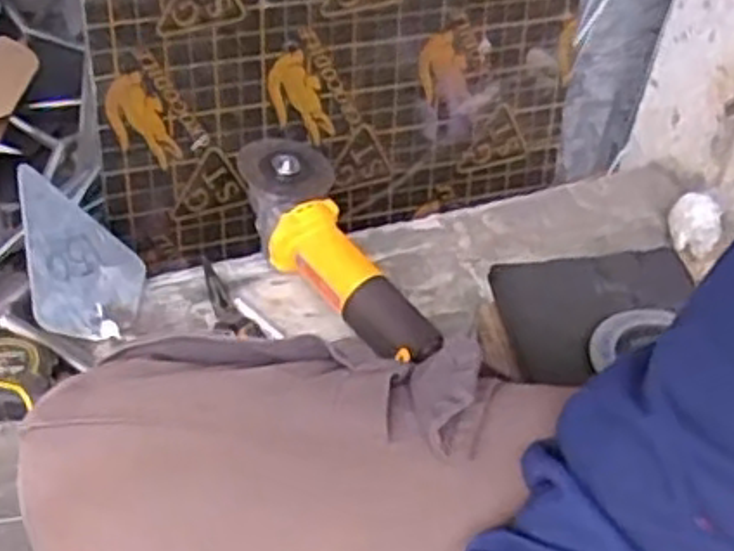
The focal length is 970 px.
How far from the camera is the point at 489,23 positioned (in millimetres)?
1082

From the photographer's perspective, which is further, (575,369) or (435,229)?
(435,229)

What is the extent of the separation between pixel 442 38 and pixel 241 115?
23.3cm

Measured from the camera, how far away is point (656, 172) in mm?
1174

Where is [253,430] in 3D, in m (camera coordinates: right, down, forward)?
(-0.041, 0.056, 0.345)

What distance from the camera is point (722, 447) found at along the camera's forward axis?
294mm

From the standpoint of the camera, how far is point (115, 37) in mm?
915

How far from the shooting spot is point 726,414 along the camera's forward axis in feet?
0.966

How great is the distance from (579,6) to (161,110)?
48.7 centimetres

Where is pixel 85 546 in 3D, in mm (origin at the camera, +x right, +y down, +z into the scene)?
(-101, 97, 333)

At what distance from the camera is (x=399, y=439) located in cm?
34.8

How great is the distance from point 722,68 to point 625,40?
0.554 feet

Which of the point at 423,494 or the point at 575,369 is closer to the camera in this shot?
the point at 423,494

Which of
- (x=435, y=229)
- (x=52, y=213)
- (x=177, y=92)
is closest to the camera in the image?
(x=52, y=213)

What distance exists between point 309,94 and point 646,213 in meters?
0.389

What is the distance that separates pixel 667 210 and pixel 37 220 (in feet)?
2.203

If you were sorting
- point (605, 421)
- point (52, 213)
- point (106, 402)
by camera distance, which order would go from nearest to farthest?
point (605, 421)
point (106, 402)
point (52, 213)

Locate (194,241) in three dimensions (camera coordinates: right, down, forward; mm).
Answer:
(-192, -37, 1059)

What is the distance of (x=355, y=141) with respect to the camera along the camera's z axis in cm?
108.7

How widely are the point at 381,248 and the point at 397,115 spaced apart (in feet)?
0.535

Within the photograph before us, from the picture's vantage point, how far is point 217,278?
94.3 cm

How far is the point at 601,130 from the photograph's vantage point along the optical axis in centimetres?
127.7

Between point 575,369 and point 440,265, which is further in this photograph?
point 440,265
